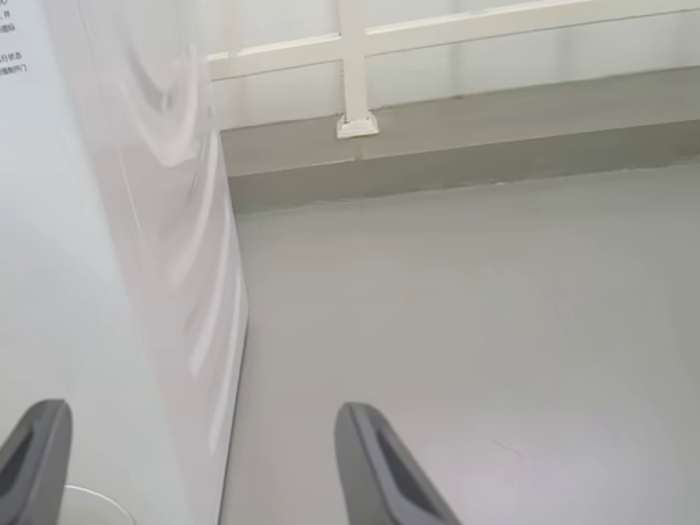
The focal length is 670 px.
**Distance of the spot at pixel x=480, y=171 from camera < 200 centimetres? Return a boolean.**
True

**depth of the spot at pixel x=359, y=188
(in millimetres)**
1250 millimetres

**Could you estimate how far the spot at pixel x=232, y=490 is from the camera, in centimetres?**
66.6 centimetres

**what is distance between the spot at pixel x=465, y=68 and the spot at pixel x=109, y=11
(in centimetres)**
109.1 centimetres

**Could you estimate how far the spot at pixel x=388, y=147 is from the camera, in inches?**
50.0 inches

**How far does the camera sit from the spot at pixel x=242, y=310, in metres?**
0.878 metres

